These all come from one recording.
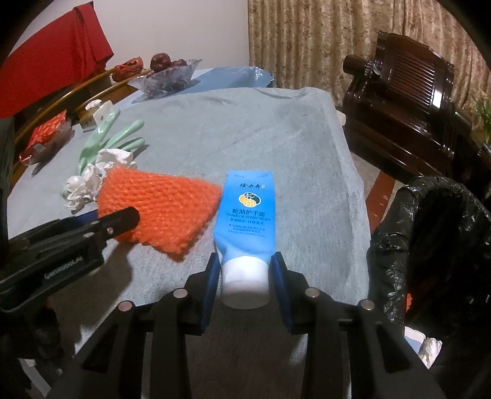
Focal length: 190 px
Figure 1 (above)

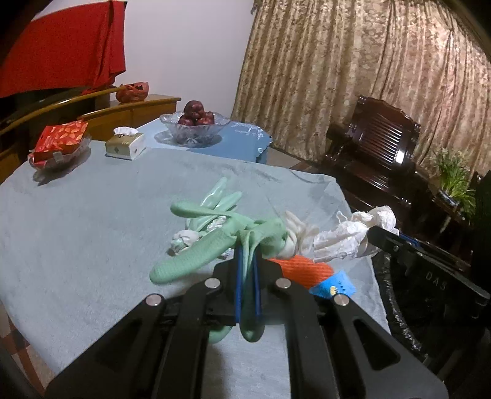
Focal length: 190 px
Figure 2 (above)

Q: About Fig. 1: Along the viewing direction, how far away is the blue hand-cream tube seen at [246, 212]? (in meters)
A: 0.139 metres
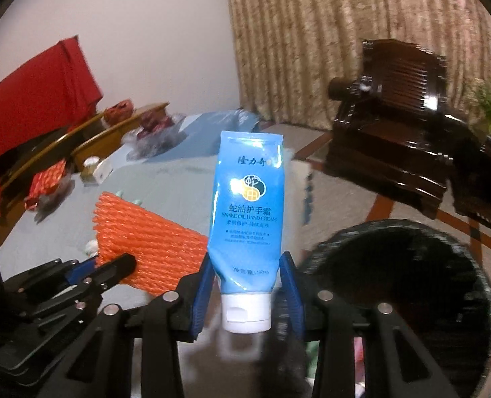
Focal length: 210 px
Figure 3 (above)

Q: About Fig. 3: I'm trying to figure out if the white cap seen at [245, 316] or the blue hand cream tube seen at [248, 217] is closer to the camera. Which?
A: the white cap
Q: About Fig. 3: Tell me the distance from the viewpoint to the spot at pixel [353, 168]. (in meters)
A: 1.120 metres
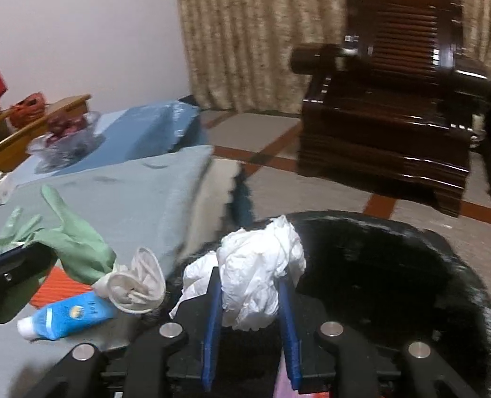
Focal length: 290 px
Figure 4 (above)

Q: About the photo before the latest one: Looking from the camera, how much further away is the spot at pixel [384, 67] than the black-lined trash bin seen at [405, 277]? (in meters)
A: 0.809 metres
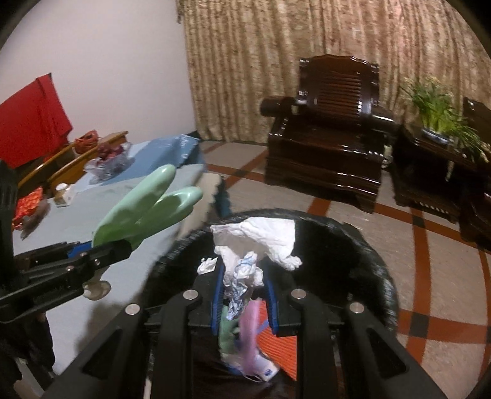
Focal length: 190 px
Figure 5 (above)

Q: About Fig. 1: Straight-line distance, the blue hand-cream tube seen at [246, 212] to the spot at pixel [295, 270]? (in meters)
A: 0.055 metres
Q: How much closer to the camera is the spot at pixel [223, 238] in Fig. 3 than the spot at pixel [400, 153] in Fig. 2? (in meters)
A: 1.165 metres
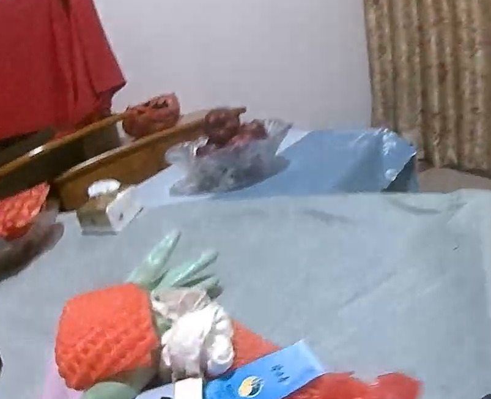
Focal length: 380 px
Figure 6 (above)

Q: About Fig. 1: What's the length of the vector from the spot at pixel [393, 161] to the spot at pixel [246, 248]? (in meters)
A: 1.155 metres
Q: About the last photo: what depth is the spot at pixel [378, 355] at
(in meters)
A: 0.240 metres
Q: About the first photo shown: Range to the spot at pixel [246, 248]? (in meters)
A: 0.119 metres
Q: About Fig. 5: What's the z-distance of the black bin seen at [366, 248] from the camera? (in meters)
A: 0.233 metres
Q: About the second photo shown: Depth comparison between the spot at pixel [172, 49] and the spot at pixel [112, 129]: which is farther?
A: the spot at pixel [172, 49]
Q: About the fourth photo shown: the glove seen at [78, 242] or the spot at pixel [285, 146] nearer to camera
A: the glove seen at [78, 242]
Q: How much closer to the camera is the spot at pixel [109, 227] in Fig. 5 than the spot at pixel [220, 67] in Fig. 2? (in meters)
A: 1.710 metres
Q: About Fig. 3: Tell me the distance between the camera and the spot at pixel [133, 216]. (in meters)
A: 0.152 metres
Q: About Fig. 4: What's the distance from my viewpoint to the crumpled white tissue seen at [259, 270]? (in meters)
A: 0.108 metres
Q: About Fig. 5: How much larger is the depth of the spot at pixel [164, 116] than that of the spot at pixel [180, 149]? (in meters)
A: 1.093 metres
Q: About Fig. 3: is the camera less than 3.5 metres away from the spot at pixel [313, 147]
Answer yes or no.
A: yes
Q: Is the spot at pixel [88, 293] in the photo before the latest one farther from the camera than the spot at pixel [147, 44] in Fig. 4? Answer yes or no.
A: no
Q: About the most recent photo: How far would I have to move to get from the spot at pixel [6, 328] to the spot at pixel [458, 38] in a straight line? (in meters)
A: 2.316 metres
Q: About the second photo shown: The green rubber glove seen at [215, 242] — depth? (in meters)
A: 0.118 metres
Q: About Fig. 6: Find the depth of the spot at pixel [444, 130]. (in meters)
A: 2.064 metres
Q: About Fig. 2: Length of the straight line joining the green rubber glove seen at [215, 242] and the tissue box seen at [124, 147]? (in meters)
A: 0.508 metres
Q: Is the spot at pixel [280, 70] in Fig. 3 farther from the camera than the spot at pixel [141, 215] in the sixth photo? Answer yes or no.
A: yes
